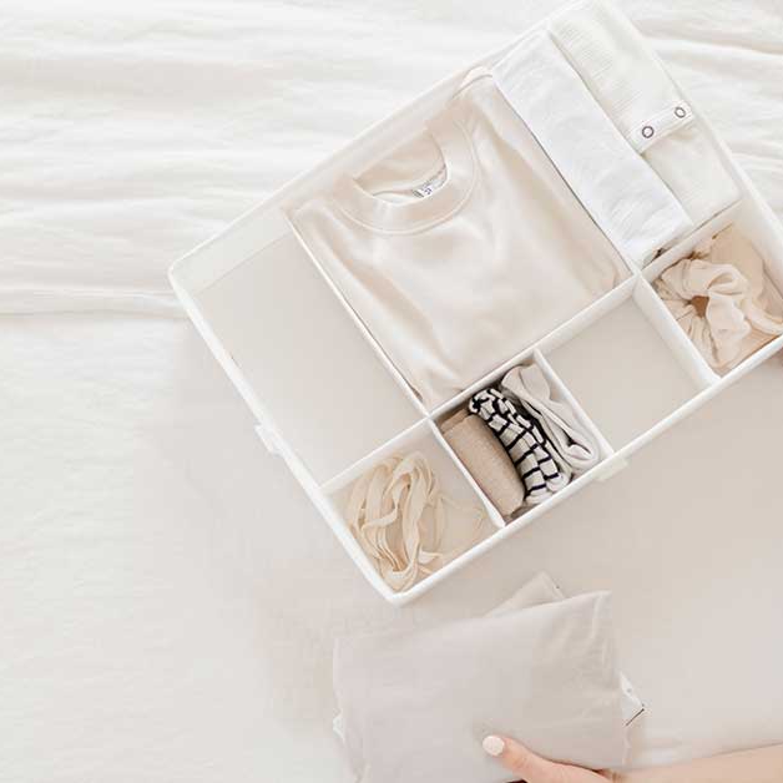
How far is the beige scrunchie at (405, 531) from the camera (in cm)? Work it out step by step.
Edge pixels: (369, 561), (472, 490)
Real size ≈ 10.8 cm
Size in pixels = √((472 − 369)² + (561 − 490)²) = 125 px
Focal length ≈ 1040 px
Depth = focal length × real size ÷ size in pixels = 1040 × 10.8 ÷ 125 = 89.9 cm
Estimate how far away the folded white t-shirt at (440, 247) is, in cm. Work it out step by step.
Edge pixels: (396, 148), (537, 342)
Real size ≈ 20.6 cm
Size in pixels = √((537 − 396)² + (342 − 148)²) = 240 px
Depth = focal length × real size ÷ size in pixels = 1040 × 20.6 ÷ 240 = 89.3 cm
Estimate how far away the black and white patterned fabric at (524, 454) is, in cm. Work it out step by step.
Edge pixels: (487, 387), (552, 495)
Real size ≈ 10.7 cm
Size in pixels = √((552 − 487)² + (495 − 387)²) = 126 px
Depth = focal length × real size ÷ size in pixels = 1040 × 10.7 ÷ 126 = 88.3 cm
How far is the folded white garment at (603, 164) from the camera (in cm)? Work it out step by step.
Edge pixels: (511, 50), (664, 248)
Real size ≈ 21.2 cm
Size in pixels = √((664 − 511)² + (248 − 50)²) = 250 px
Depth = focal length × real size ÷ size in pixels = 1040 × 21.2 ÷ 250 = 88.2 cm
